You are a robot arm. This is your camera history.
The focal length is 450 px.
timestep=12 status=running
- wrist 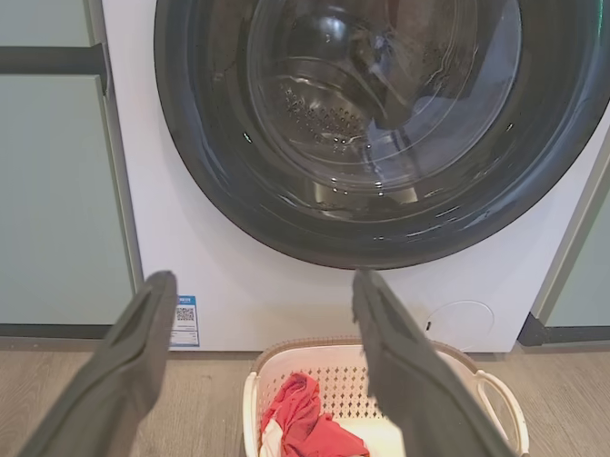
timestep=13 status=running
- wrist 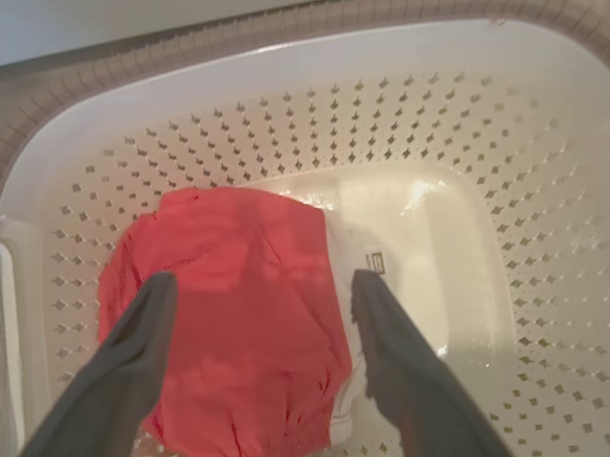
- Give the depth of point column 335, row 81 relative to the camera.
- Around 21.5 centimeters
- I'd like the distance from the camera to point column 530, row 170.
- Around 23.6 centimeters
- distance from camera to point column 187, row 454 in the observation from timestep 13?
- Around 22.8 centimeters
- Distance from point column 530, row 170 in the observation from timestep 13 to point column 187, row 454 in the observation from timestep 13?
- Around 23.0 centimeters
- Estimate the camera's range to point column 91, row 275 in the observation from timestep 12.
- Around 65.0 centimeters
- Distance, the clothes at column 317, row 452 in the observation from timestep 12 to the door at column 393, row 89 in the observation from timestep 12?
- Around 43.1 centimeters
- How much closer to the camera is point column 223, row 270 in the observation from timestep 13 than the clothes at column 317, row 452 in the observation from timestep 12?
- 24.5 centimeters
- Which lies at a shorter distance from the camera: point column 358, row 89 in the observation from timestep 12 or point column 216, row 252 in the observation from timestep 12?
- Point column 358, row 89 in the observation from timestep 12
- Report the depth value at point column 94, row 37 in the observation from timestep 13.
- Around 30.0 centimeters
